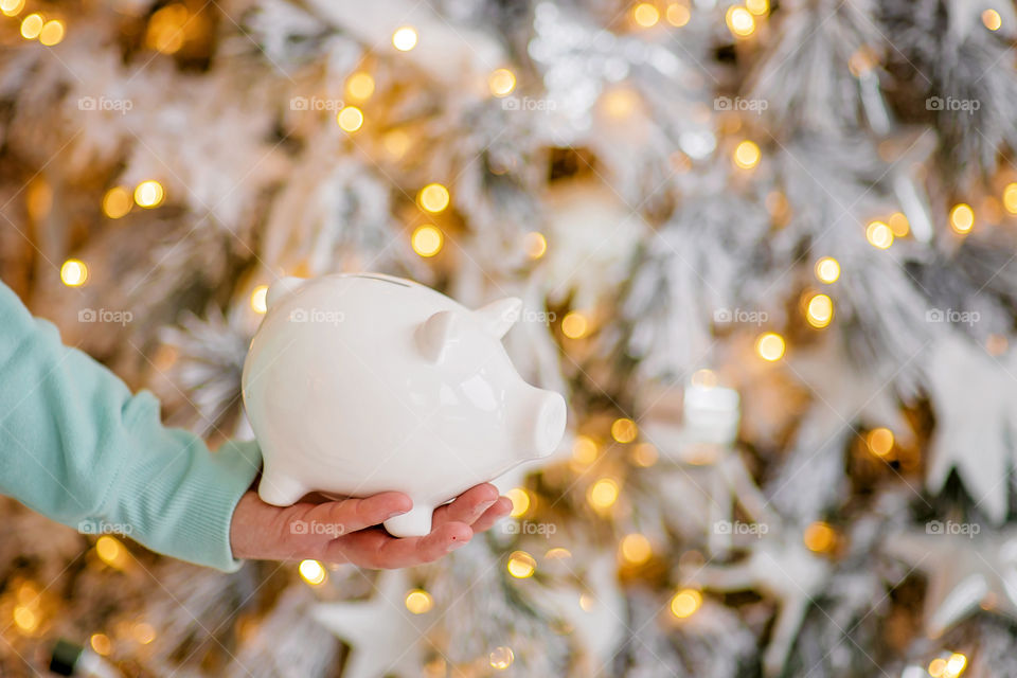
The width of the white piggy bank is 127 millimeters.
The white piggy bank sits 536 millimeters from the camera.
